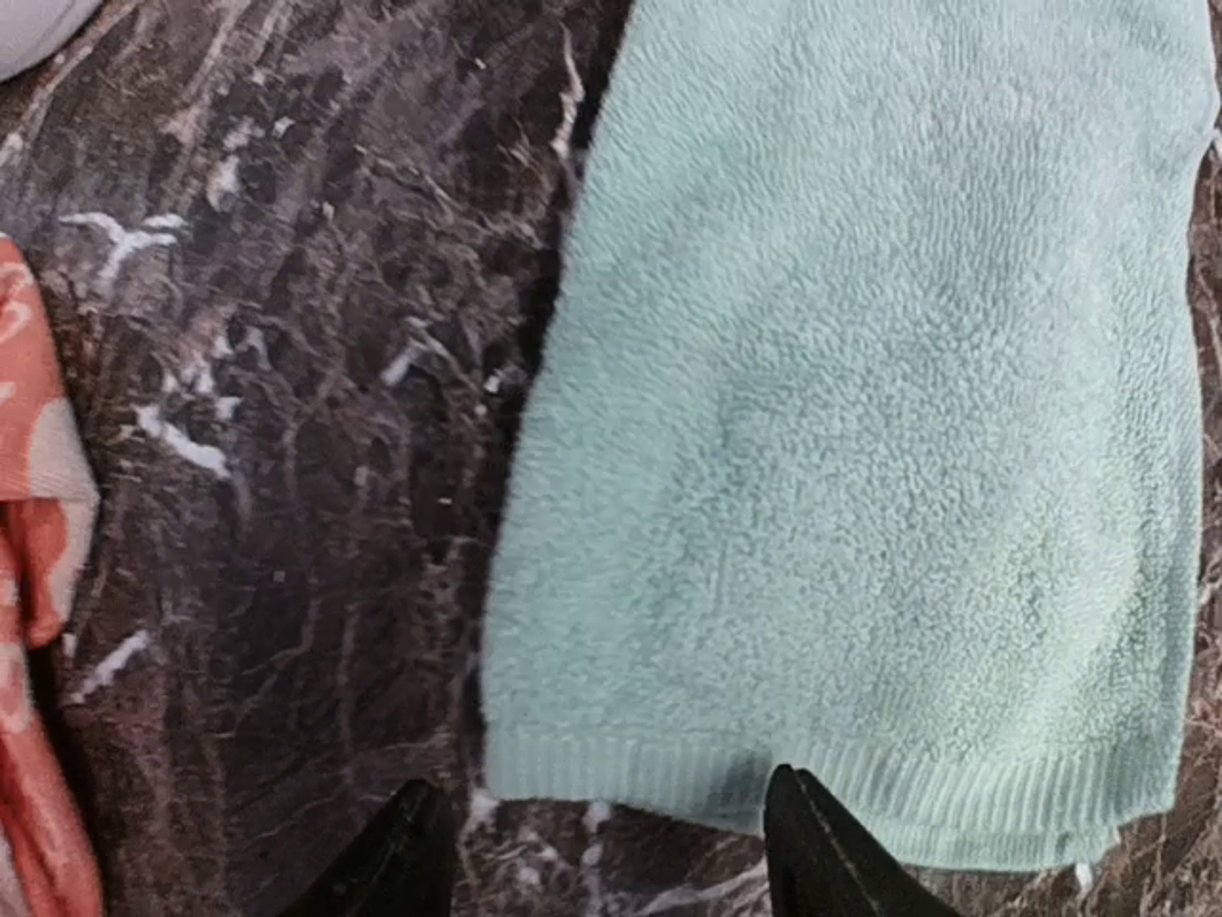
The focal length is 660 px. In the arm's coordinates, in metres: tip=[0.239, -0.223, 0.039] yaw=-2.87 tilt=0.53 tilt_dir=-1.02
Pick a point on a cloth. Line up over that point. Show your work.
Cloth: at (854, 507)
Spot straight below the gripper: (616, 793)
Offset right in the picture ≈ 0.037 m
Offset up in the picture ≈ 0.047 m
Picture right, in the arm's axes = (cos(yaw), sin(yaw)) = (cos(-2.87), sin(-2.87)) = (-0.963, -0.268)
Picture up, in the arm's axes = (-sin(yaw), cos(yaw)) = (0.268, -0.963)
Move = offset right * picture right + offset up * picture up = 0.037 * (-0.963, -0.268) + 0.047 * (0.268, -0.963) = (-0.023, -0.055) m
New position = tip + move = (0.239, -0.223) + (-0.023, -0.055) = (0.216, -0.278) m
Length of the move = sqrt((-0.023)^2 + (-0.055)^2) = 0.060 m
Lined up before moving (within 0.02 m)? 0.060 >= 0.02, so no
